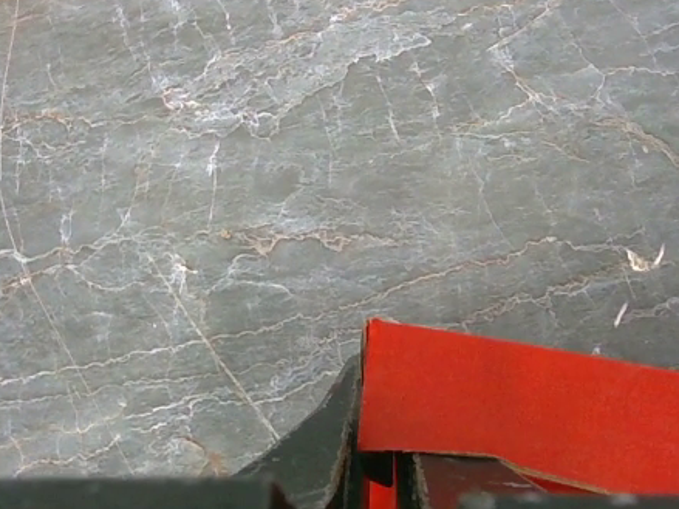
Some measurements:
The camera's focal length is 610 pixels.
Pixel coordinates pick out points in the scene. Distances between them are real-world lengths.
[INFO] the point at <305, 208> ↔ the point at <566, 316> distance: 3.5 inches
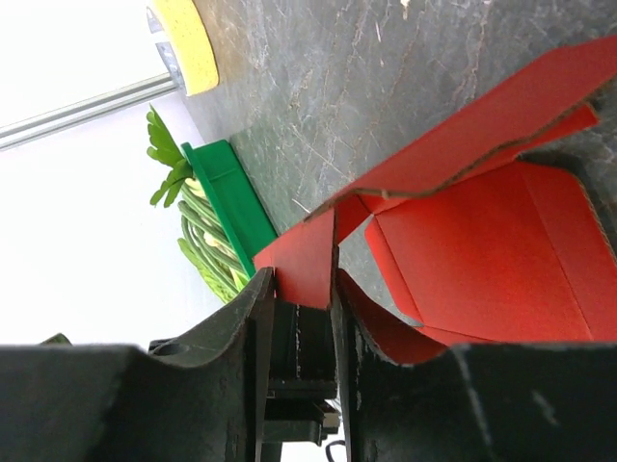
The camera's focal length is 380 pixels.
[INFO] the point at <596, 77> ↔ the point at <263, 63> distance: 9.8 inches
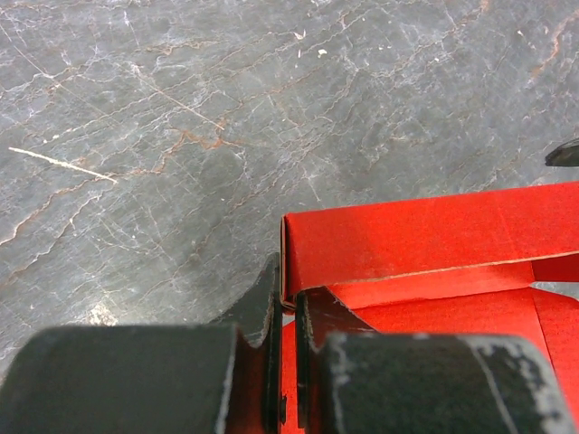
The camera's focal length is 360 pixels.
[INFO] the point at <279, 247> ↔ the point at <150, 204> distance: 4.0 inches
